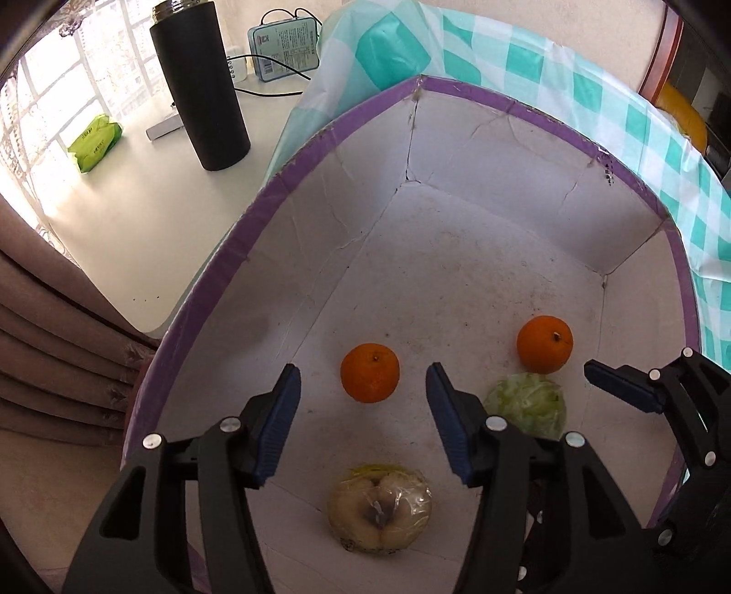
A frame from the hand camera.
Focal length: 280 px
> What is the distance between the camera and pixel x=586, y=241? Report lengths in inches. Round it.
8 in
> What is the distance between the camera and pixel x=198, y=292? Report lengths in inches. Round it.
4 in
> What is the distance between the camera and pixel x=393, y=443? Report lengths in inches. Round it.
7 in
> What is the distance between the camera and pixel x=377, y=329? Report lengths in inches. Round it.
8 in
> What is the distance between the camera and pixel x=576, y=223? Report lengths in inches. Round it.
8 in
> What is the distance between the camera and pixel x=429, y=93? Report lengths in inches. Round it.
7 in
